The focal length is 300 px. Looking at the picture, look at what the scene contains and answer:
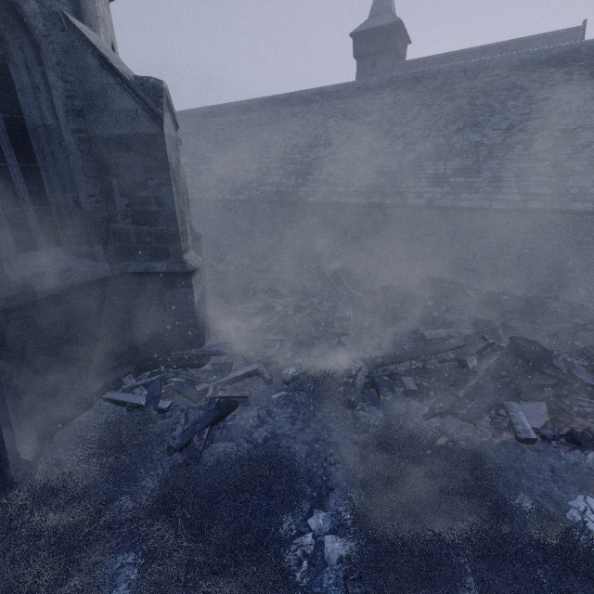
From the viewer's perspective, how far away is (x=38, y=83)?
432 cm

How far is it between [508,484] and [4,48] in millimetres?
9155

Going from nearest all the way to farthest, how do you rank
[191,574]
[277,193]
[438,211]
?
[191,574]
[438,211]
[277,193]

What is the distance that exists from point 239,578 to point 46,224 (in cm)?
571

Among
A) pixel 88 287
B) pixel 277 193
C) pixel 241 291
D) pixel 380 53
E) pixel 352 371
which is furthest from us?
pixel 380 53

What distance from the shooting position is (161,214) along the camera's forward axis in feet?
17.7

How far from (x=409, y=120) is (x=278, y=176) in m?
6.83

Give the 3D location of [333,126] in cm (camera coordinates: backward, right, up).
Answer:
(-1614, 199, 926)

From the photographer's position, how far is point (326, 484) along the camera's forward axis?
4.00m

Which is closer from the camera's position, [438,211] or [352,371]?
[352,371]

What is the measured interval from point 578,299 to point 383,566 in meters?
10.6

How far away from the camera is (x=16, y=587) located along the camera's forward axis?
2869 mm

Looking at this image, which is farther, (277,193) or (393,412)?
(277,193)

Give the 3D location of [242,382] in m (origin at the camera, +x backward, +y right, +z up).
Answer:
(-6.09, -1.11, -1.76)

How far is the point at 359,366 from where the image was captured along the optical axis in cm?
631

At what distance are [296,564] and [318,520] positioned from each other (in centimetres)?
58

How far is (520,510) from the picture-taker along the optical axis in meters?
3.37

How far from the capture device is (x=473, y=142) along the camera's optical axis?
39.8 feet

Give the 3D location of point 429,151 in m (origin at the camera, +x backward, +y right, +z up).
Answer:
(-12.75, 5.68, 6.24)

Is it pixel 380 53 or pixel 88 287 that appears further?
pixel 380 53

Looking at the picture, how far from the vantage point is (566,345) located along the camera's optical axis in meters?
6.63

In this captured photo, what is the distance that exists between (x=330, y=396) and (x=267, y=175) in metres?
13.6

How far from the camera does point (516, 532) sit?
3.12m
